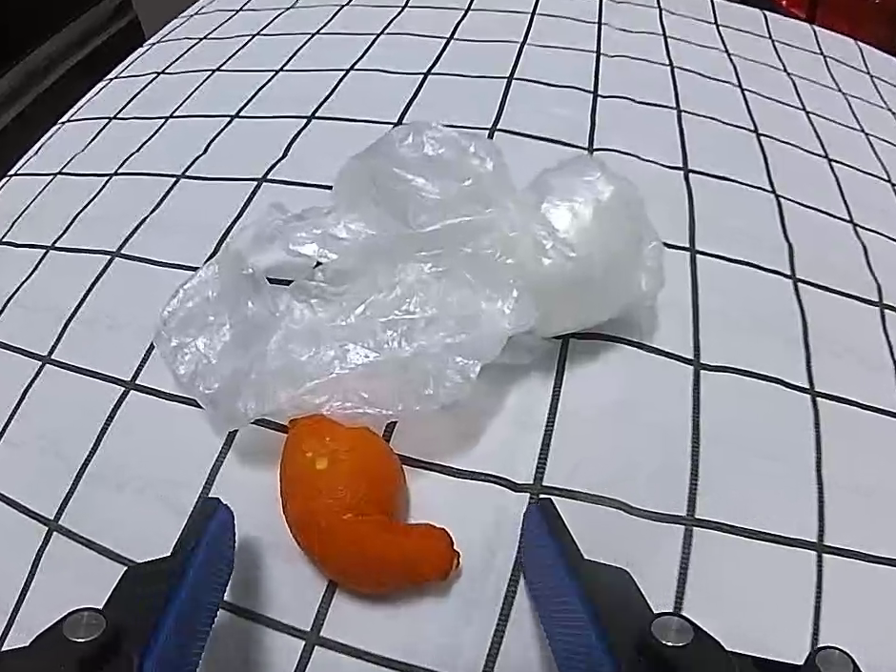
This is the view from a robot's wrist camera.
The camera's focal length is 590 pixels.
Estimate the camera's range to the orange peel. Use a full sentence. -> The distance between the lens and the orange peel is 11.5 cm.
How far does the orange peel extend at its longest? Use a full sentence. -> Lengthwise, the orange peel comes in at around 4.6 cm.
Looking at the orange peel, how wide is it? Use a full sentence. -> The width across the orange peel works out to 2.7 cm.
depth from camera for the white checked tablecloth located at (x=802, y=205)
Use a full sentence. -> From the viewpoint of this photo, the white checked tablecloth is 17.8 cm away.
